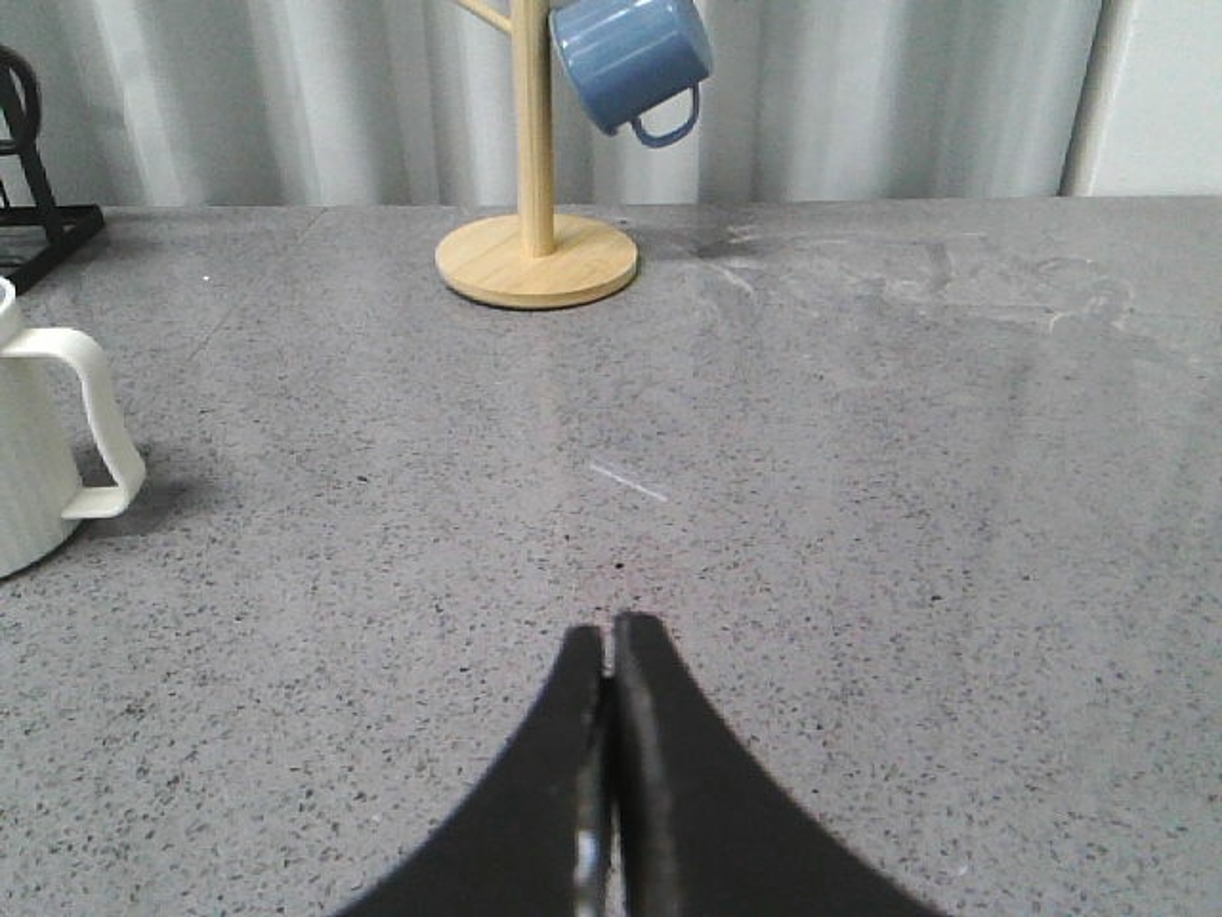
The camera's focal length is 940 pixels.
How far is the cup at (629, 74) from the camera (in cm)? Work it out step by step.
True size: about 7.9 cm
Endpoints: (566, 74), (709, 74)
Size in the image = 709 - 566 = 143 px
Distance = focal length * true size / size in the image = 940 * 7.9 / 143 = 51.9 cm
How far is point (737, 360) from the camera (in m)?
0.494
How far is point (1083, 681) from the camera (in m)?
0.305
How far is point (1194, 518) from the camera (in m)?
0.374
